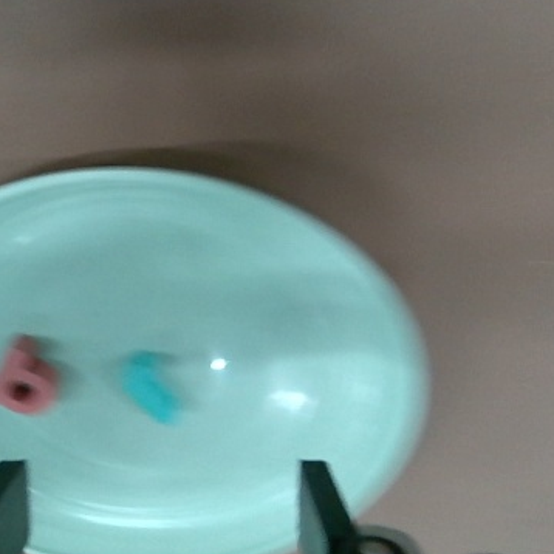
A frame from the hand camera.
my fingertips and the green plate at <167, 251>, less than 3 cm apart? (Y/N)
N
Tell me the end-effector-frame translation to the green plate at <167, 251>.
left: 0.1 cm / up: 6.1 cm / forward: 4.5 cm
